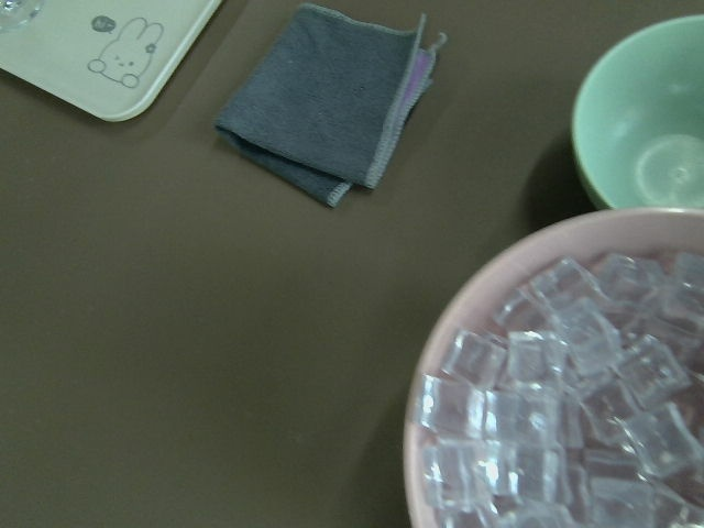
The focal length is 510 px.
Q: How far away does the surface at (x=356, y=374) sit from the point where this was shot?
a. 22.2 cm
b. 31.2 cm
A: b.
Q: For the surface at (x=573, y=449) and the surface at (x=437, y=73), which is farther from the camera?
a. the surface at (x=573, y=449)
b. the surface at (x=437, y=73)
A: b.
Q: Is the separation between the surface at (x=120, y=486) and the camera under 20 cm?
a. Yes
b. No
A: b.
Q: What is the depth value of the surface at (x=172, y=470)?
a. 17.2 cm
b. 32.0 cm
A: b.
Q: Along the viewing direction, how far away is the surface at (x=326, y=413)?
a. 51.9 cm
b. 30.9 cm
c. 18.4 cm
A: b.
